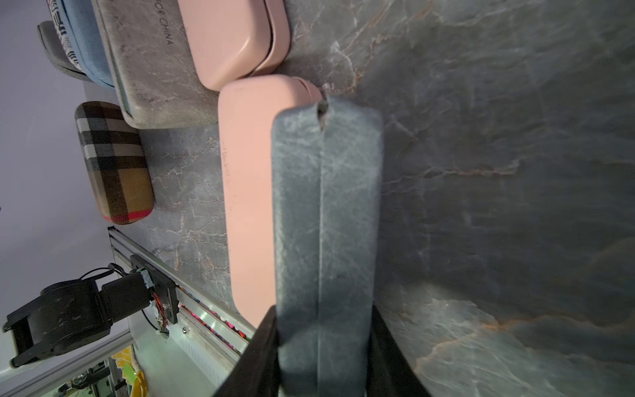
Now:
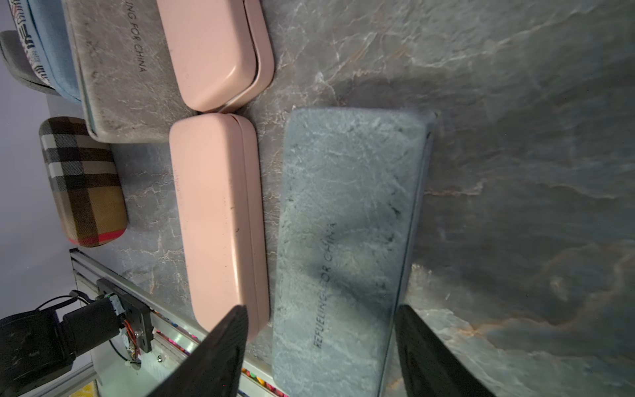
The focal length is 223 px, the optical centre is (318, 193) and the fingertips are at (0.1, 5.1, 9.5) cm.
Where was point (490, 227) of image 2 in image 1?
[526, 211]
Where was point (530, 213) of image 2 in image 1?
[577, 195]
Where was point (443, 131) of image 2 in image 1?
[473, 101]
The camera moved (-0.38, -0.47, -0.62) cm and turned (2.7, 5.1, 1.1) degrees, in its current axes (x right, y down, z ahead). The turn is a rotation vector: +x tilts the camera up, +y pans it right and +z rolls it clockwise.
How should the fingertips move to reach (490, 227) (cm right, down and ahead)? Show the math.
Match in image 1: (526, 211)
Lens distortion: small, but non-square pixels can throw off triangulation
Depth ~ 10.0 cm
Right of the camera = (x - centre x) * depth / focal length = (490 - 318) * 10.0 / 223 = 7.7 cm
Down from the camera = (y - centre y) * depth / focal length = (227 - 193) * 10.0 / 223 = 1.5 cm
Offset = (right, down, depth) - fingertips = (7.7, 1.5, 10.0) - (0.1, 5.1, 9.5) = (7.6, -3.6, 0.5) cm
Is that point where the fingertips would close? no
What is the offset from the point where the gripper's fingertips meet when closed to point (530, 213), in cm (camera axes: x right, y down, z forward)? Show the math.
Match in image 1: (577, 195)
Lens distortion: small, but non-square pixels can throw off triangulation
Depth ~ 9.2 cm
Right of the camera = (x - centre x) * depth / focal length = (530 - 318) * 9.2 / 223 = 8.7 cm
Down from the camera = (y - centre y) * depth / focal length = (213 - 193) * 9.2 / 223 = 0.8 cm
Offset = (right, down, depth) - fingertips = (8.7, 0.8, 9.2) - (0.1, 5.1, 9.5) = (8.6, -4.3, -0.3) cm
Is that point where the fingertips would close? no
